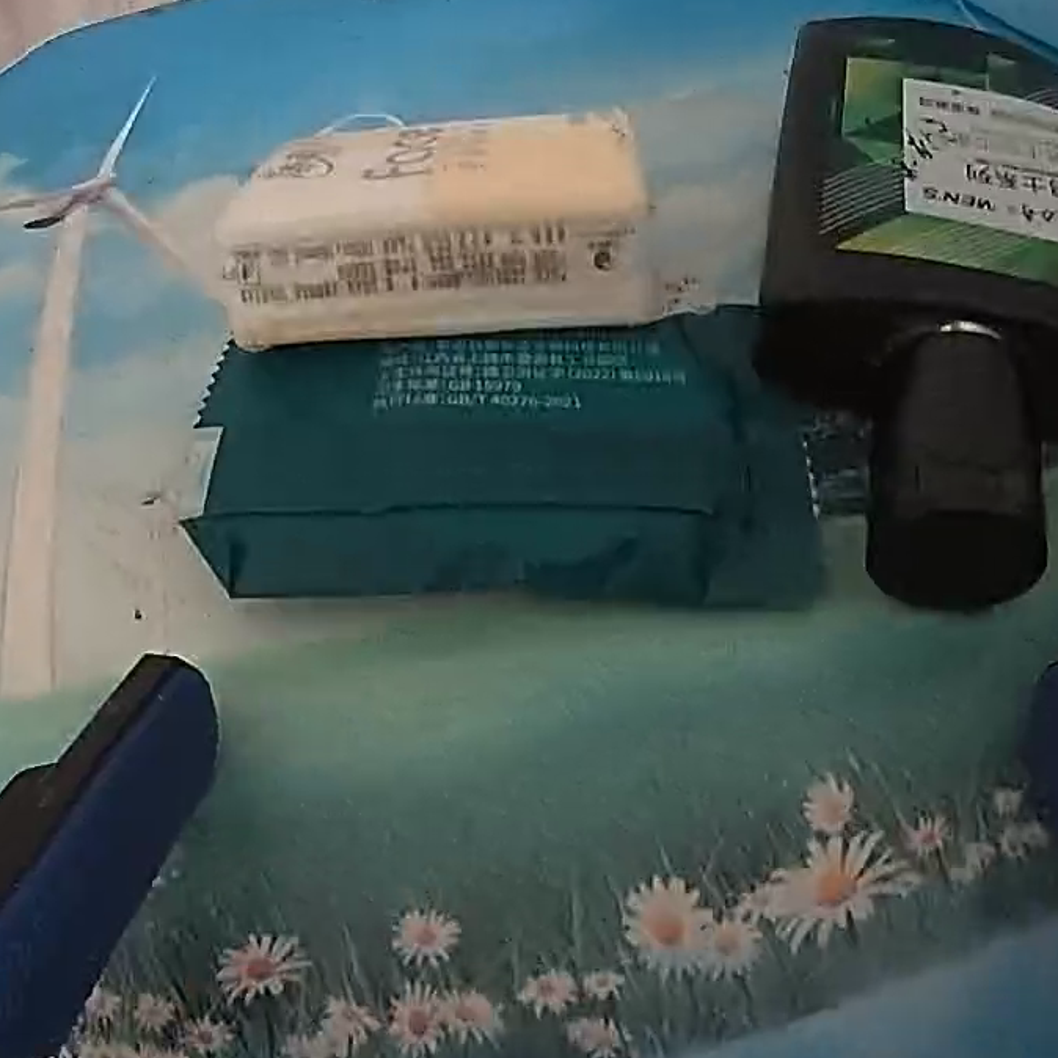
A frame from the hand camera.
Taking the black bottle as the fixed target, in which direction, right or left, must the cream tissue pack travel within the frame?
Answer:
Right.
Assuming the green packet stays put, should the black bottle be carried down or up in the picture to reach it?
Answer:
Down.
Horizontally in the image, is the black bottle on the left or the right of the green packet?
Answer:
Right.
If someone slid the green packet over to the cream tissue pack, would it travel up or down in the frame?
Answer:
Up.
